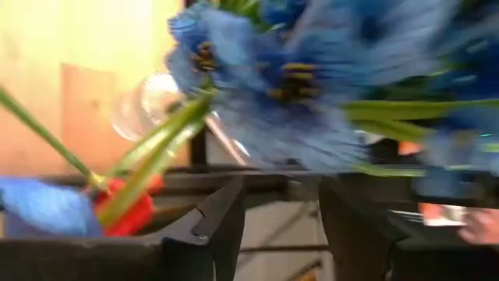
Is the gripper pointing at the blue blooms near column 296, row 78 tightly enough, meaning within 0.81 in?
no
